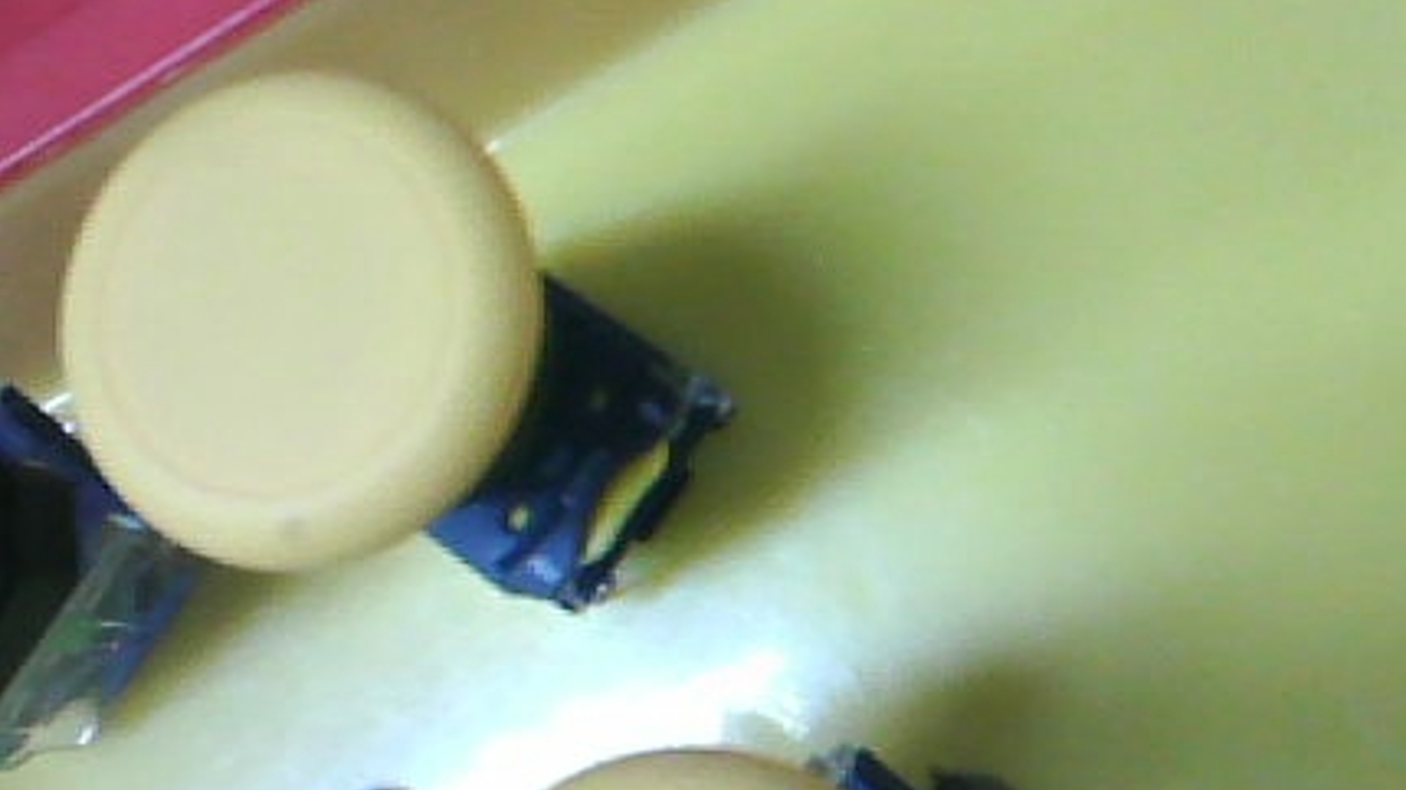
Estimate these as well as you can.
Left/right direction to push the yellow button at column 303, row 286 to the glossy yellow tray at column 1155, row 145: right.
The yellow button is the target; the vertical direction the glossy yellow tray at column 1155, row 145 needs to travel in the image is down.
the glossy yellow tray at column 1155, row 145 is the destination; in depth from the camera, the yellow button goes farther
